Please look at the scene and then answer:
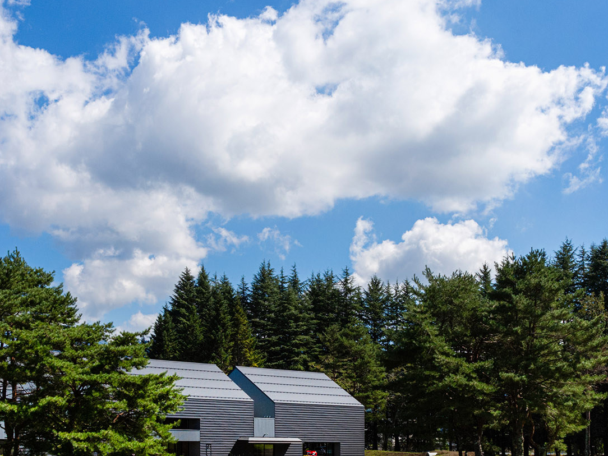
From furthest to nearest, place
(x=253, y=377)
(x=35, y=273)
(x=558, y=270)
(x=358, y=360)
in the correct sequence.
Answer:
1. (x=358, y=360)
2. (x=253, y=377)
3. (x=558, y=270)
4. (x=35, y=273)

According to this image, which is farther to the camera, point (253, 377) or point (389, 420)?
point (389, 420)

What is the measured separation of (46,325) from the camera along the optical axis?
3227 centimetres

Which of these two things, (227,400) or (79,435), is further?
(227,400)

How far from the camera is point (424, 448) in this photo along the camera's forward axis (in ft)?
203

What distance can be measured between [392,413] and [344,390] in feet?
44.6

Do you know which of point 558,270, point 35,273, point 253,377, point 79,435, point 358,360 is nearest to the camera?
point 79,435

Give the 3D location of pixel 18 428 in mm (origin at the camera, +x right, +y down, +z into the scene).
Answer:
(-13637, 9585, 30797)

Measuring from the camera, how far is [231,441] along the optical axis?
54892 mm

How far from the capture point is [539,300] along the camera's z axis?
4485 cm

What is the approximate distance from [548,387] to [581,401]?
293 centimetres

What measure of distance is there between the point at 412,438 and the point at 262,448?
57.5 feet

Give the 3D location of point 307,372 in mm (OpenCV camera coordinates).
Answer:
(290, 14386, 65364)

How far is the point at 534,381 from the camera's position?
43131 mm

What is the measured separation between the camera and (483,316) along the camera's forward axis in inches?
1857

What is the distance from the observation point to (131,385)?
30233 millimetres

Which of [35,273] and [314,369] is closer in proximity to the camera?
[35,273]

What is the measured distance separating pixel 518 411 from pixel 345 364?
30520 millimetres

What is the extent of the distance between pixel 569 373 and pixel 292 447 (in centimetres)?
2550

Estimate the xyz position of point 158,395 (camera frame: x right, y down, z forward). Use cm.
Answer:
(-693, 799, 3105)

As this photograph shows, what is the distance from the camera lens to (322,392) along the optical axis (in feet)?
205

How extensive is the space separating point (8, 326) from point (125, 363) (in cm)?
628

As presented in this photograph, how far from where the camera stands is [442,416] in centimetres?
4830
